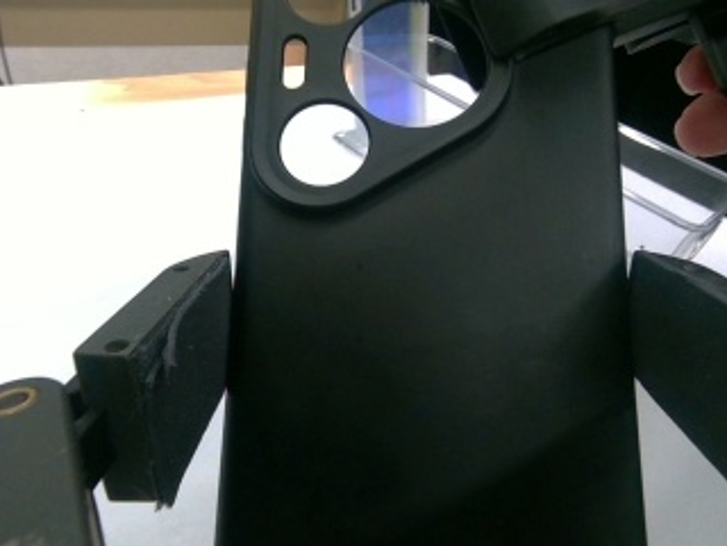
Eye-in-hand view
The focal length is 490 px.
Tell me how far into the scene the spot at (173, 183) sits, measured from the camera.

11.8 inches.

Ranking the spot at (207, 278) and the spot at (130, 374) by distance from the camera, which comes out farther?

The spot at (207, 278).

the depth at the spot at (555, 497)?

3.2 inches.

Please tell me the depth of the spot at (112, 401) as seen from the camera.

2.6 inches.

